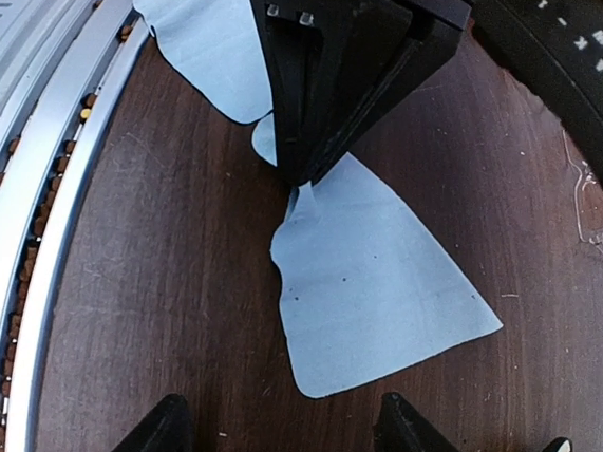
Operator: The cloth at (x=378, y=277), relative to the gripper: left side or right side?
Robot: Right.
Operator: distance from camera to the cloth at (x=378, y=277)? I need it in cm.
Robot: 16.4 cm.
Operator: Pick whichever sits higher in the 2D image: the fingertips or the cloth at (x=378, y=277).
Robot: The cloth at (x=378, y=277).
